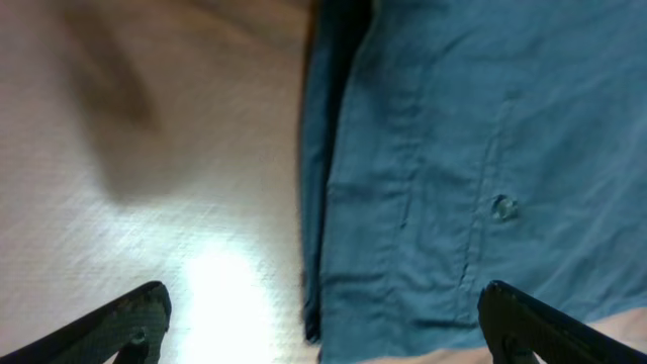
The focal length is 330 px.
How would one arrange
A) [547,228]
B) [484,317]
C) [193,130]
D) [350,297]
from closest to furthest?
[484,317] → [193,130] → [350,297] → [547,228]

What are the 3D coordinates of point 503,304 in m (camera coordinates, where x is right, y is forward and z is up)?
(0.046, 0.084, -0.031)

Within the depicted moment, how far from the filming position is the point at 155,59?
0.417 ft

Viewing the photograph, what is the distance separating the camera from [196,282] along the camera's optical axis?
0.523 feet

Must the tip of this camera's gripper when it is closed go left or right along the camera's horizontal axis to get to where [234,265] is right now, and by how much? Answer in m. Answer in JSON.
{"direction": "left", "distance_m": 0.045}

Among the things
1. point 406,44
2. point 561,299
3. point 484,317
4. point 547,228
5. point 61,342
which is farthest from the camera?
point 561,299

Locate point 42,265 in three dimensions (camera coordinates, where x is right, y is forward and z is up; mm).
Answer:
(-115, 132, -34)

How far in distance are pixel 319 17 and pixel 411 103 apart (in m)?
0.07

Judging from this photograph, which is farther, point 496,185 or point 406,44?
point 496,185

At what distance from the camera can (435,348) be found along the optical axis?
0.787ft

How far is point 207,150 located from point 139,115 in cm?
2.9

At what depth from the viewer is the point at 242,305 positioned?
173mm

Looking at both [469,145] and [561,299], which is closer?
[469,145]

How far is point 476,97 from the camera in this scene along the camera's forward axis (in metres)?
0.19

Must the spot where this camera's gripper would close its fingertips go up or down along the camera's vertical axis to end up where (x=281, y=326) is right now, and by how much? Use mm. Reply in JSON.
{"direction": "down", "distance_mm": 48}

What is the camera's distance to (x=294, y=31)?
14.4 cm

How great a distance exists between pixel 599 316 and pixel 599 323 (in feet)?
0.07

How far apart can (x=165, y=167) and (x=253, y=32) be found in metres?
0.07

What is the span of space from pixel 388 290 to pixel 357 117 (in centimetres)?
10.8

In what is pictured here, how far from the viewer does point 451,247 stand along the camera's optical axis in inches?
8.31

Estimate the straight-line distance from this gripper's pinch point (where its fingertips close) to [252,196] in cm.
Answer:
7.7

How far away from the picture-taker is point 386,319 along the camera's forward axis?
0.688ft

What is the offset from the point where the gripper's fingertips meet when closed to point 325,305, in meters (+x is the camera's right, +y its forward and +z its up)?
(0.000, 0.095, -0.038)

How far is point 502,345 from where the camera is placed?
0.08 m

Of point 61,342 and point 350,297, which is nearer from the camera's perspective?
point 61,342

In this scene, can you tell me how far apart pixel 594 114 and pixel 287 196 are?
0.766ft

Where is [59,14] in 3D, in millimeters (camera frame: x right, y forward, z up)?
(-93, 113, 58)
